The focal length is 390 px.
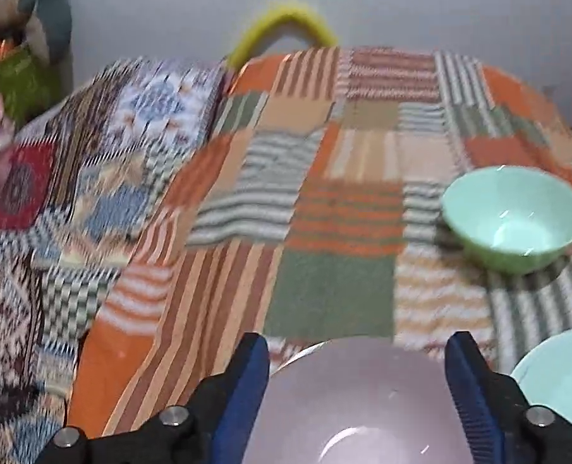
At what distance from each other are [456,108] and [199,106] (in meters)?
0.475

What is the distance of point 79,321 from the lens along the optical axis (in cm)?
46.7

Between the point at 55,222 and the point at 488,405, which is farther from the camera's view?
the point at 55,222

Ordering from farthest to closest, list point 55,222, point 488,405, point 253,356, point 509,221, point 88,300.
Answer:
point 55,222 → point 88,300 → point 509,221 → point 253,356 → point 488,405

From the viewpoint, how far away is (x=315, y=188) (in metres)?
0.443

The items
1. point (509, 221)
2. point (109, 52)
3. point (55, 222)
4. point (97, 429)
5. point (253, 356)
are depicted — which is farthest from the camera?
point (109, 52)

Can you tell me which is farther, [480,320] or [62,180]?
[62,180]

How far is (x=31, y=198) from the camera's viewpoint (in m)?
0.656

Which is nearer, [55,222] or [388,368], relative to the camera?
[388,368]

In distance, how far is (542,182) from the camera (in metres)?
0.345

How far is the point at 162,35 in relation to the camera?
1351 millimetres

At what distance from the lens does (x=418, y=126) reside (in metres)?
0.599

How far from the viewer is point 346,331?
0.307m

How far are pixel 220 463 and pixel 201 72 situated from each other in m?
0.780

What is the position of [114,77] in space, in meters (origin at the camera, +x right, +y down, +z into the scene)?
(-0.395, -0.337, 0.757)

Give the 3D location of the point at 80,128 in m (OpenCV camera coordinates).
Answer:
(-0.425, -0.206, 0.692)

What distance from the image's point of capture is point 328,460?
0.706ft

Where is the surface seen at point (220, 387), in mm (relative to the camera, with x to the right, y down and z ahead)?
(-17, 38, 90)

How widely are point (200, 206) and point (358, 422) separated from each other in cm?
32.0

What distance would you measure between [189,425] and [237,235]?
32.4 cm

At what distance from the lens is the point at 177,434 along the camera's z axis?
2.83 inches

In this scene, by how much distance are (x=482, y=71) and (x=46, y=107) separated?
4.888 feet

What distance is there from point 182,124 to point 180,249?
0.325 meters
